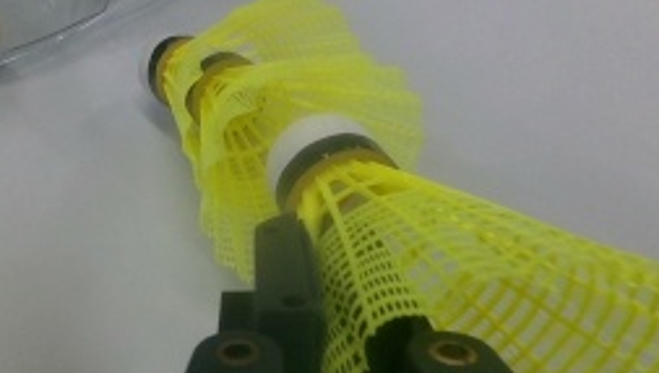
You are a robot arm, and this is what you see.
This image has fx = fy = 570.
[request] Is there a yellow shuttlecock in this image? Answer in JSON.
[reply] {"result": true}
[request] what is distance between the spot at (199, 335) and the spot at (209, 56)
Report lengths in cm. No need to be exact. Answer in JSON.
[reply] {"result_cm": 8}
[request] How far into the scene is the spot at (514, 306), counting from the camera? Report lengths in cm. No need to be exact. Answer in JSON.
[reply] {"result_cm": 11}
